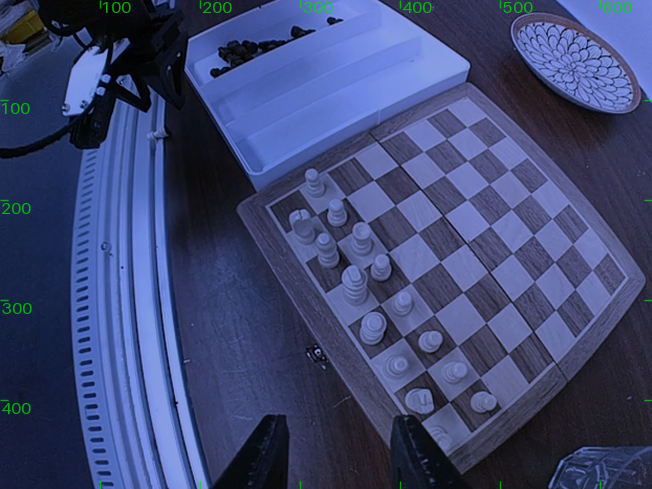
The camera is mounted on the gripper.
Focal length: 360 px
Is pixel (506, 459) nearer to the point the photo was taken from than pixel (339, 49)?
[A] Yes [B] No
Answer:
[A]
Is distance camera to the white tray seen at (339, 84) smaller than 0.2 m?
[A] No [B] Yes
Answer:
[A]
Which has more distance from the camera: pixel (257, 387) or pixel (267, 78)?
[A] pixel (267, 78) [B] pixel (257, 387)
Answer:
[A]
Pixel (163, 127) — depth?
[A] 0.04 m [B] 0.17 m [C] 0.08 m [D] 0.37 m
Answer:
[D]
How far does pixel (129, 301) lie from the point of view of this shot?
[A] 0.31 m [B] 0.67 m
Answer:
[A]
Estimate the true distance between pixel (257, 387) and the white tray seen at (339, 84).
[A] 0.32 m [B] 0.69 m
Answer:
[A]
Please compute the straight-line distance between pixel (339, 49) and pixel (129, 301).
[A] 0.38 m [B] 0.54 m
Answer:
[A]
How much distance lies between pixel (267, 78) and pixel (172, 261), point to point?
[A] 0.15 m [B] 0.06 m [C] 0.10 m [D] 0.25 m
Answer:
[D]
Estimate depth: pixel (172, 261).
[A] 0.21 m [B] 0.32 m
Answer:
[B]
